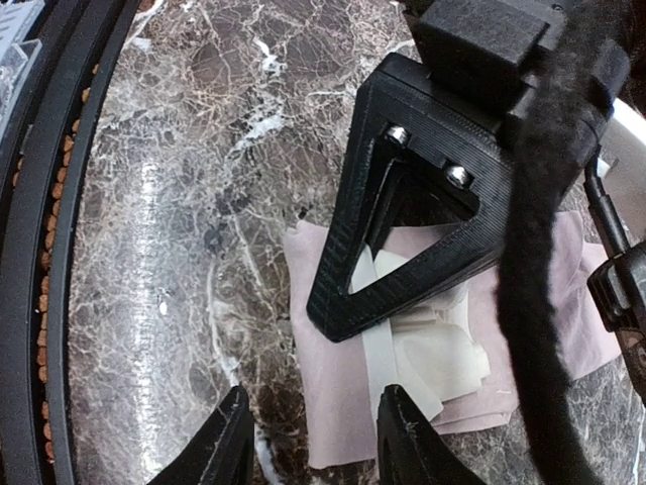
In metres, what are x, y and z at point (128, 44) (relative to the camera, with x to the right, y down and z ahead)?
(-0.104, -0.111, 0.153)

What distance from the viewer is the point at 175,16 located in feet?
0.540

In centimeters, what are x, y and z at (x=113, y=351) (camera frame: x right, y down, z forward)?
(-7.6, 4.1, 11.2)

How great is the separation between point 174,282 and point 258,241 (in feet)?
0.121

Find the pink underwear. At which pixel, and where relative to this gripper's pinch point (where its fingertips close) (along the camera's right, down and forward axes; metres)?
[338,404], offset (0.008, 0.001, 0.011)

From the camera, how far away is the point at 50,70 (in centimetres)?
14.0

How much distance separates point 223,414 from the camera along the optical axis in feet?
0.247

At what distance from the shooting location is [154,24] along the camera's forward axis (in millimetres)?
160

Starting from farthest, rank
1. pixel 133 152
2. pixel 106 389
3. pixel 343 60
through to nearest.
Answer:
pixel 343 60 → pixel 133 152 → pixel 106 389

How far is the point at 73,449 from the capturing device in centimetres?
9.6

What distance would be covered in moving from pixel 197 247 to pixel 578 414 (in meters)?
0.218

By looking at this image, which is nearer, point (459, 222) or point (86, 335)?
point (86, 335)

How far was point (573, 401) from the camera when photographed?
0.141m

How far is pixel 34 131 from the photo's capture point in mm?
129

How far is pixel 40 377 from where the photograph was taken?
104mm

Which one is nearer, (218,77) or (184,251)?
(184,251)

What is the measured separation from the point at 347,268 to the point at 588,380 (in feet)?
0.563

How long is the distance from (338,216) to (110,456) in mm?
124
